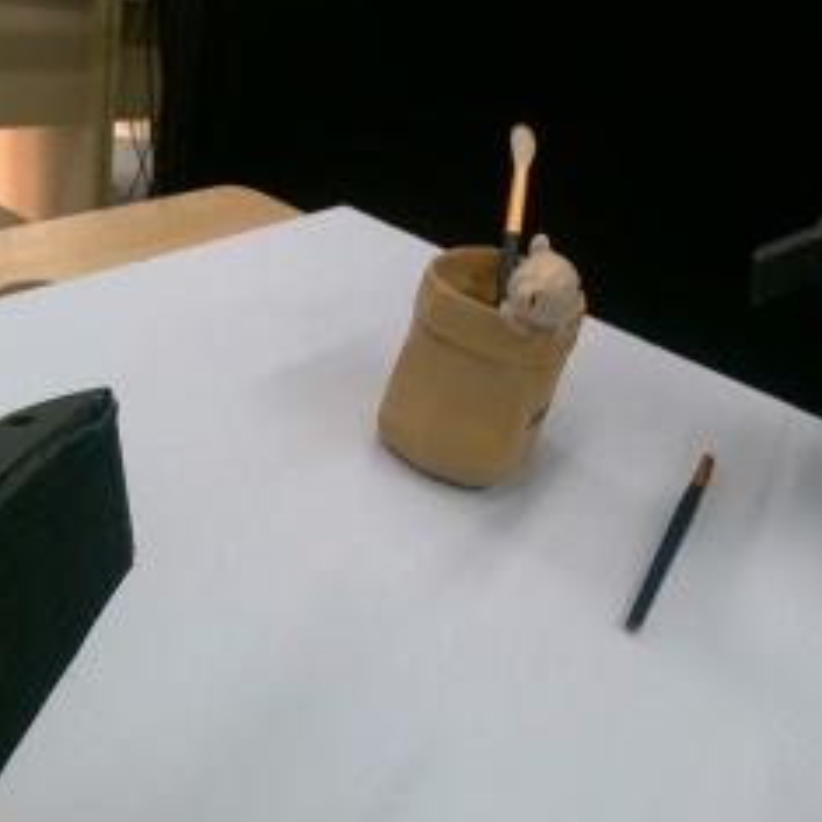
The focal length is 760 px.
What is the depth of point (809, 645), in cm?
29.1
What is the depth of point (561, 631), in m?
0.264
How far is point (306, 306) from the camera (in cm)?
42.3
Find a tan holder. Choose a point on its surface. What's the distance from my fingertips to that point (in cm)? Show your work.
Where the fingertips would meet: pixel (487, 452), depth ≈ 11.4 cm
Tan holder: pixel (470, 383), depth ≈ 29.6 cm
Forward = object depth − fingertip depth = 29.6 − 11.4 = 18.2 cm
Right of the fingertips ≈ 0.9 cm
Down from the fingertips ≈ -1.5 cm
Total distance = √(forward² + right² + down²) = √(18.2² + 0.9² + (-1.5)²) = 18.3 cm
